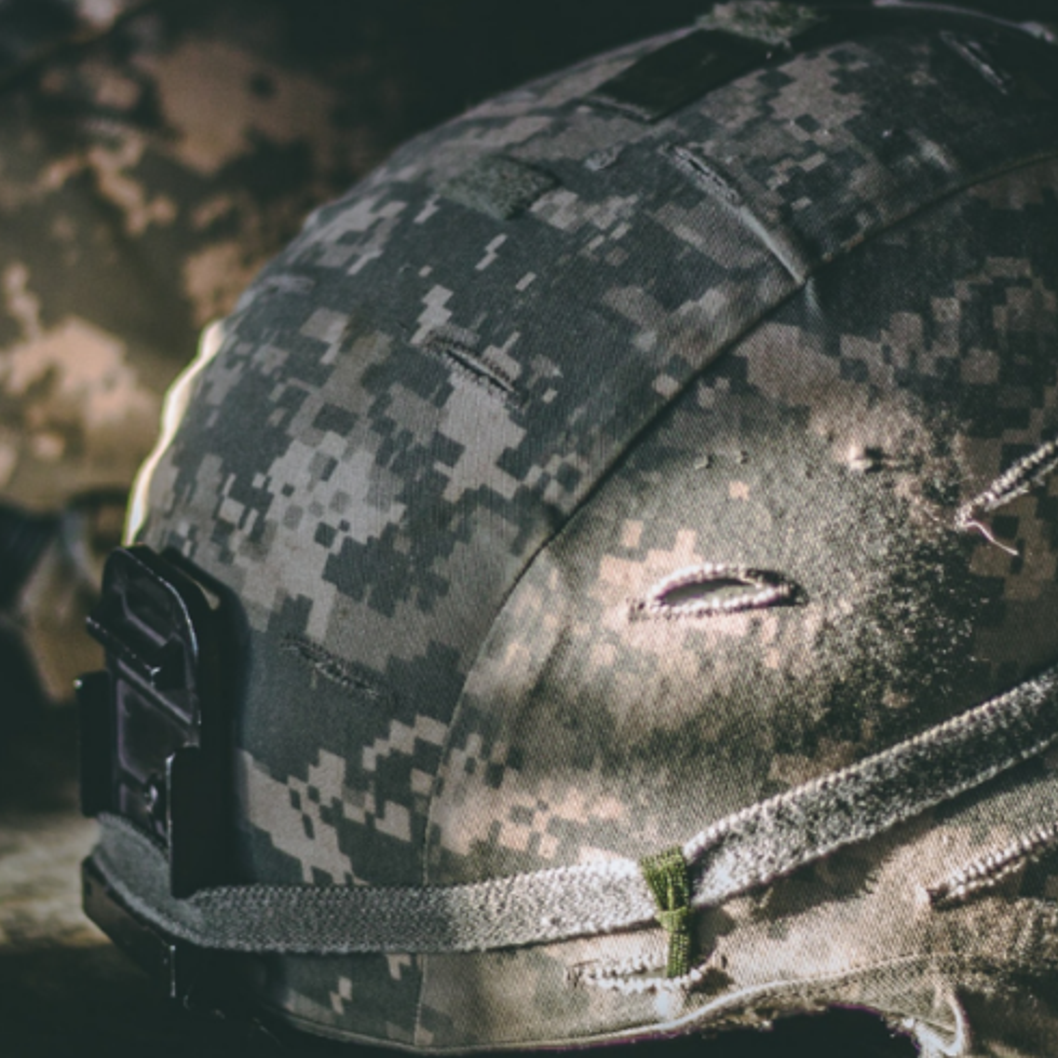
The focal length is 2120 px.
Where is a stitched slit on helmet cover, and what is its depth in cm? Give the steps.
Pixel: (713, 592)
Edge pixels: (631, 603), (795, 586)
Size in pixels = sqrt((795 - 631)^2 + (603 - 586)^2) = 165 px
True size: about 3.1 cm
Distance from the camera = focal length * true size / size in pixels = 2120 * 3.1 / 165 = 39.8 cm
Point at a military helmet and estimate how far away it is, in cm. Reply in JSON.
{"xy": [787, 575], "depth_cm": 39.3}
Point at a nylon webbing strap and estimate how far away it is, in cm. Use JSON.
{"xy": [791, 810], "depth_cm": 39.8}
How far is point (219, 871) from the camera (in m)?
0.438
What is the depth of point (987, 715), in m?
0.397
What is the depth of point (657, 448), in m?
0.396
